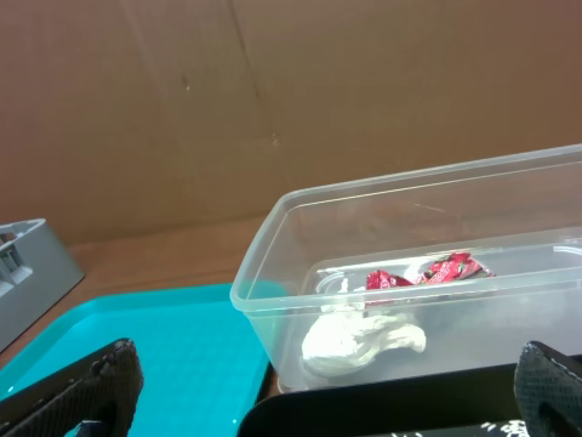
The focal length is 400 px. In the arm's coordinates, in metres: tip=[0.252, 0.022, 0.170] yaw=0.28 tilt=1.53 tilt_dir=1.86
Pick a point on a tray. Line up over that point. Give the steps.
Tray: at (201, 356)
Going straight down, the gripper lands: below the picture
Offset right in the picture ≈ -0.168 m
Offset up in the picture ≈ 0.209 m
Picture right, in the arm's axes = (cos(yaw), sin(yaw)) = (cos(0.28), sin(0.28)) = (0.961, 0.276)
Picture up, in the arm's axes = (-sin(yaw), cos(yaw)) = (-0.276, 0.961)
Move = offset right × picture right + offset up × picture up = -0.168 × (0.961, 0.276) + 0.209 × (-0.276, 0.961) = (-0.219, 0.154) m
Target = tip + move = (0.252, 0.022) + (-0.219, 0.154) = (0.033, 0.176) m
Length of the move = √((-0.219)² + 0.154²) = 0.268 m
Lined up before moving (within 0.02 m)? 0.268 ≥ 0.02, so no
